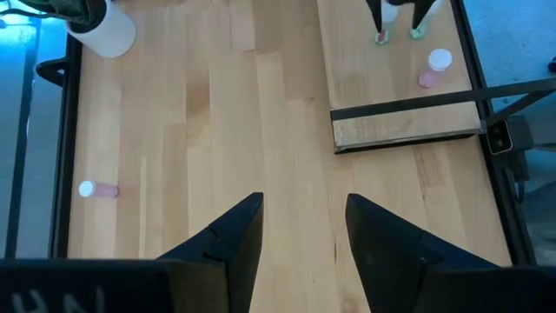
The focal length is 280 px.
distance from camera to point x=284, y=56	508 millimetres
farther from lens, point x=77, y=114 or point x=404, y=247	point x=77, y=114
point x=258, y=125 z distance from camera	490 millimetres
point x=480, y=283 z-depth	44 millimetres
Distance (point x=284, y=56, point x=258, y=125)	136 millimetres
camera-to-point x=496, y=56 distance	1124 millimetres
